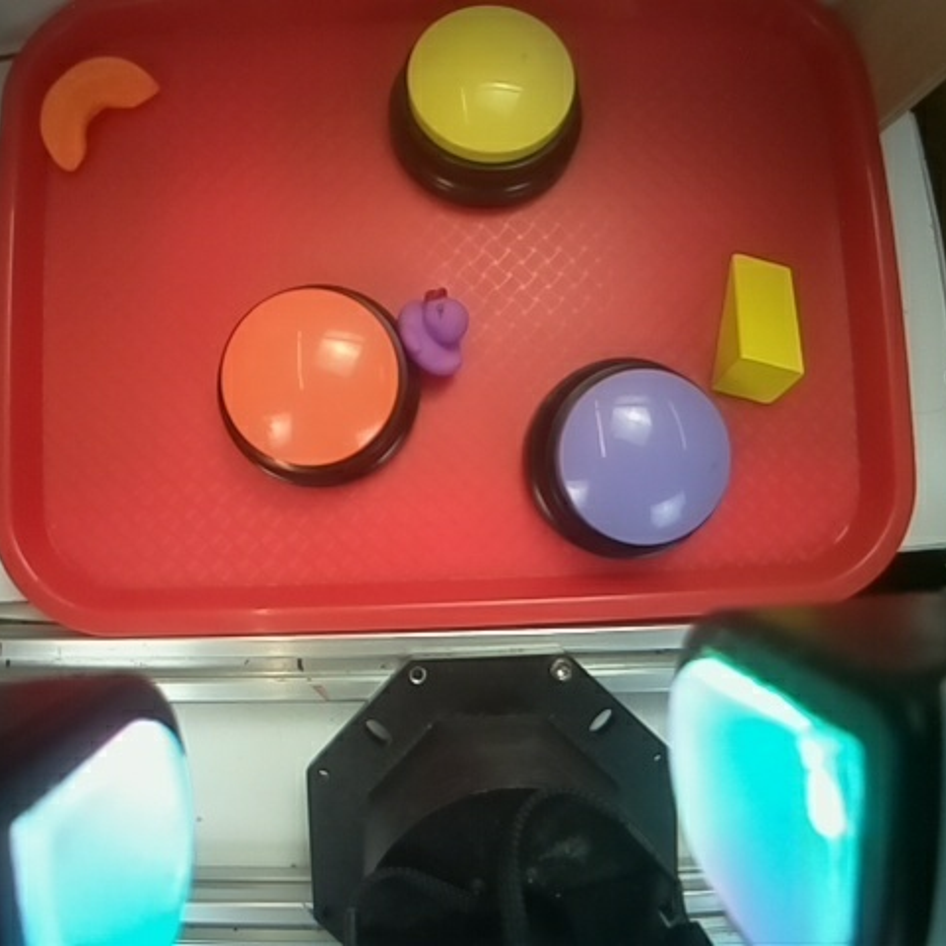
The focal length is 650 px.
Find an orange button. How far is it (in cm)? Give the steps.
Position in the image: (318, 385)
Edges: (281, 291), (348, 481)
Size in pixels = sqrt((348 - 281)^2 + (481 - 291)^2) = 201 px
Physical size ≈ 8.1 cm
Depth = focal length * physical size / size in pixels = 650 * 8.1 / 201 = 26.2 cm
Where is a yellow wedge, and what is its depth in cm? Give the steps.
Position in the image: (759, 328)
Edges: (722, 324), (798, 335)
Size in pixels = sqrt((798 - 722)^2 + (335 - 324)^2) = 77 px
Physical size ≈ 3.3 cm
Depth = focal length * physical size / size in pixels = 650 * 3.3 / 77 = 27.9 cm
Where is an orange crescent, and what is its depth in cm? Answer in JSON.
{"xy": [93, 103], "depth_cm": 28.1}
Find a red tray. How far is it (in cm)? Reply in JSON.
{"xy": [196, 552], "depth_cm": 28.3}
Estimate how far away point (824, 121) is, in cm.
30.5
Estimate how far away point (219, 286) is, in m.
0.29
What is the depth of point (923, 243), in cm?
30.6
